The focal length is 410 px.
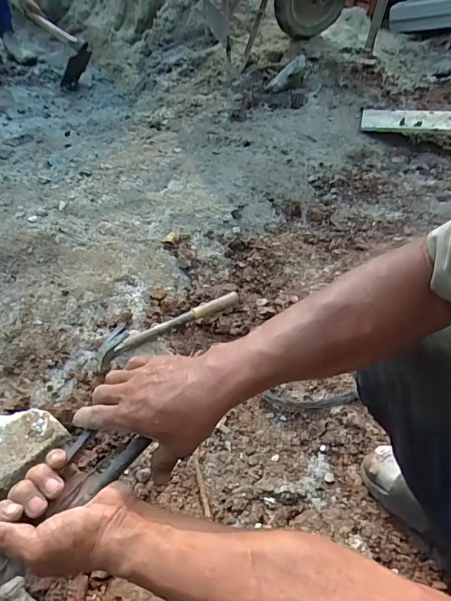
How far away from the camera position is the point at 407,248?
35.3 centimetres

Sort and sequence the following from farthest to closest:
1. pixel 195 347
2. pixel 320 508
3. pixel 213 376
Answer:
pixel 195 347
pixel 320 508
pixel 213 376

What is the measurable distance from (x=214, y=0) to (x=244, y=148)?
1019mm

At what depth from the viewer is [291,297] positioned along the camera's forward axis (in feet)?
3.18

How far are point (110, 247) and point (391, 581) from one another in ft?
2.95

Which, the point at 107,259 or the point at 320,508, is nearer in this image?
the point at 320,508

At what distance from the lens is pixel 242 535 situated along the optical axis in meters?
0.31

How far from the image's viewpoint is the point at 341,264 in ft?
3.52

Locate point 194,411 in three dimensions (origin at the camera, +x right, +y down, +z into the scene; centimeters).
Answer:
(-2.6, 9.2, 33.6)

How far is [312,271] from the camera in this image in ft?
3.44

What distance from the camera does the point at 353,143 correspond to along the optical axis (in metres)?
1.43

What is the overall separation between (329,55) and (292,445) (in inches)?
65.75

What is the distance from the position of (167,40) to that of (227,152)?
3.689 feet

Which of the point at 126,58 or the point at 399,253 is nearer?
the point at 399,253

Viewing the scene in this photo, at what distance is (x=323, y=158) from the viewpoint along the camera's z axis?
1374mm

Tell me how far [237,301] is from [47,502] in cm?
65.5

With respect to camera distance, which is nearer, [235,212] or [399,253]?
[399,253]

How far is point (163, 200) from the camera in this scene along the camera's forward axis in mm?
1152

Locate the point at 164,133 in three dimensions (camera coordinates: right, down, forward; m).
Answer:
(-0.214, -0.584, 1.455)

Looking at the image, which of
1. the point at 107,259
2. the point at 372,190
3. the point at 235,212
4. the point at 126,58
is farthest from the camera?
the point at 126,58

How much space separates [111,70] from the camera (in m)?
2.19

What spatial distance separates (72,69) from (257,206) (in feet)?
5.02

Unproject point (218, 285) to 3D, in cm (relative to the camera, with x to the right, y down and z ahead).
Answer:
(-1.7, -3.5, 99.8)
